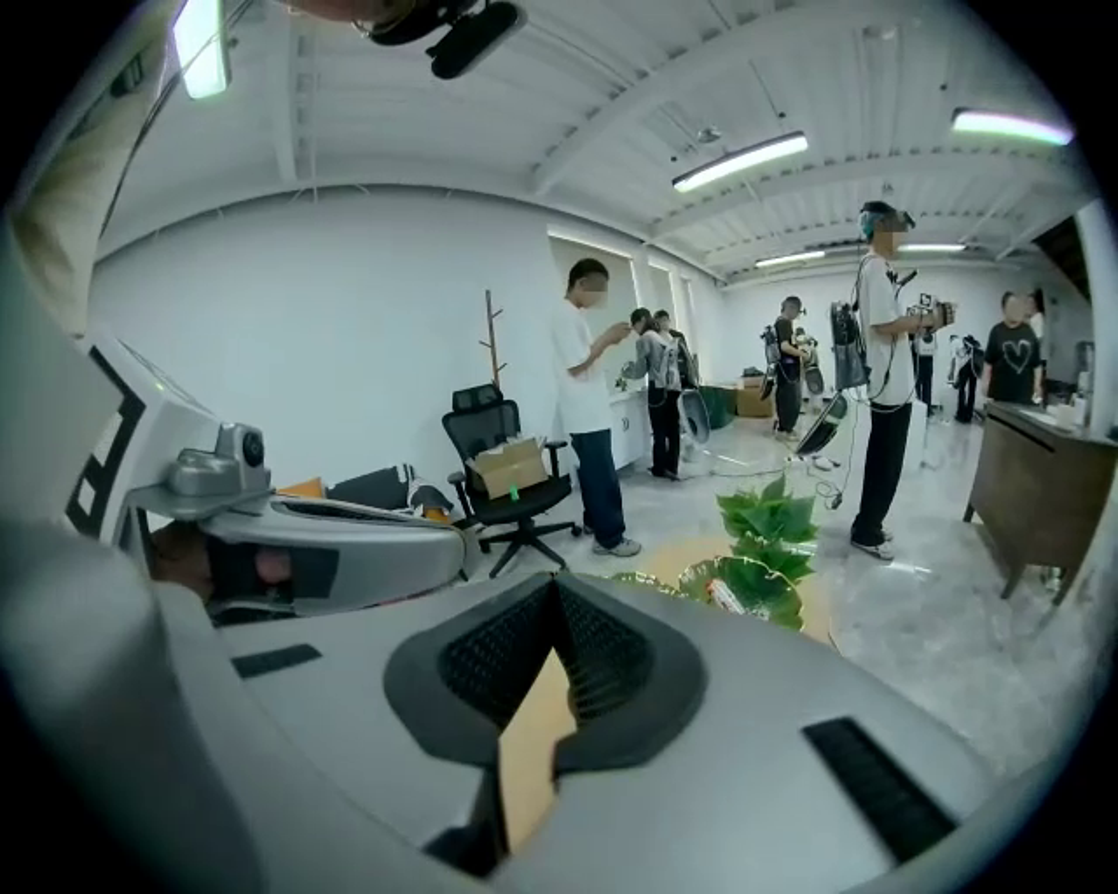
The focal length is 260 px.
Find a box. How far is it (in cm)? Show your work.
Location: (514, 463)
Edge pixels: (482, 478), (541, 456)
Size in pixels = √((541 - 482)² + (478 - 456)²) = 63 px
True size ≈ 34.3 cm
Distance from the camera = focal length · true size / size in pixels = 260 · 34.3 / 63 = 141.6 cm
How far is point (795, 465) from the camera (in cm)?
194.5
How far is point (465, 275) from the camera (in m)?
1.796
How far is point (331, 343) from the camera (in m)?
1.345
